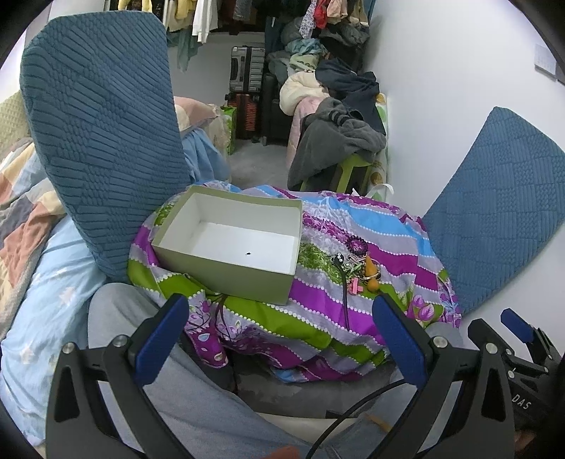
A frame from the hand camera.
The vector from the striped cloth at pixel (317, 310) to the surface at (398, 289) has a length of 8.5 inches.
From where the picture was taken, the long black hair stick at pixel (344, 292) is about 16.4 inches away.
In this image, the depth of the striped cloth at pixel (317, 310) is roughly 15.0 inches.
Seen from the camera, the surface at (403, 150) lies at a depth of 33.1 inches.
From the lens, the surface at (192, 71) is about 65.9 inches away.
The depth gap between the surface at (398, 289) and the farther surface at (328, 159) is 17.1 inches.
